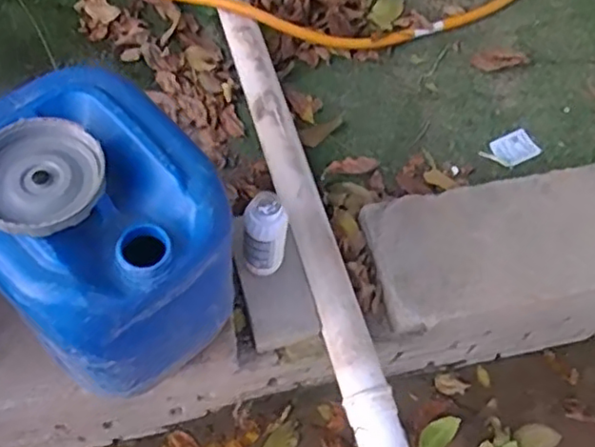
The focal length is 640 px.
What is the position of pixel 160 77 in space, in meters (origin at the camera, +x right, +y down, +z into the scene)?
(-0.311, -0.331, 1.444)

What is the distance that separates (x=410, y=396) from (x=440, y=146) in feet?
1.873

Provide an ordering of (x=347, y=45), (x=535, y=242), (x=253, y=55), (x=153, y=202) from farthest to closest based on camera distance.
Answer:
(x=347, y=45) > (x=253, y=55) > (x=535, y=242) > (x=153, y=202)

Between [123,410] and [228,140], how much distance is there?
1.889ft

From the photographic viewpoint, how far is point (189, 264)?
725 mm

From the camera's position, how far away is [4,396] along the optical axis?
960 mm

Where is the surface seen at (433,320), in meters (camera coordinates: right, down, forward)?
(0.232, 0.166, 1.093)

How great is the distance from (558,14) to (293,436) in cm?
118.0

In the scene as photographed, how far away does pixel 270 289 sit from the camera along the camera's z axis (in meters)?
1.103

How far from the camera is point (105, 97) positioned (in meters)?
0.758

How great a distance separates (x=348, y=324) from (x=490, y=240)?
30.9cm

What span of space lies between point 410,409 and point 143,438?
1.946 ft

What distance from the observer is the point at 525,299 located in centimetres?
111.3

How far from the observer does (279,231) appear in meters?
0.966

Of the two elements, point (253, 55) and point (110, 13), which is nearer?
point (253, 55)

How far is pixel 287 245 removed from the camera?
3.646 feet

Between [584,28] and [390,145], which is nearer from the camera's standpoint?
[390,145]

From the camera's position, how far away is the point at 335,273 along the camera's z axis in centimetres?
109.5

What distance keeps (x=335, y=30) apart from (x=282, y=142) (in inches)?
14.85

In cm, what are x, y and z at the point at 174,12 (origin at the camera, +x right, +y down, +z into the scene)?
(-29.3, -50.1, 151.3)

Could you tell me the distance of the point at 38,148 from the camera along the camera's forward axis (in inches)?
27.74

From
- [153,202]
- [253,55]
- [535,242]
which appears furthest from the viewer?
[253,55]

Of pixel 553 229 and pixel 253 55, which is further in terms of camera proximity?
pixel 253 55
